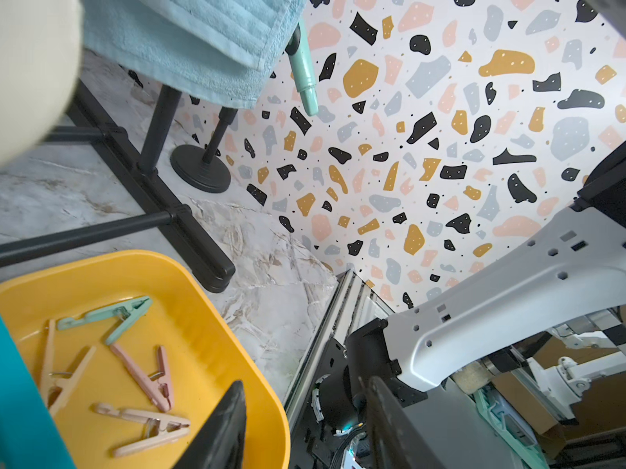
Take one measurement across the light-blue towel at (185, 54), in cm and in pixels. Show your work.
Real size ≈ 16.4 cm
Edge pixels: (100, 54), (279, 54)
Apparent size = 279 - 100 = 179 px
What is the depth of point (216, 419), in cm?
7.4
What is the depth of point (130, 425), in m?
0.229
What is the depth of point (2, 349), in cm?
14.0
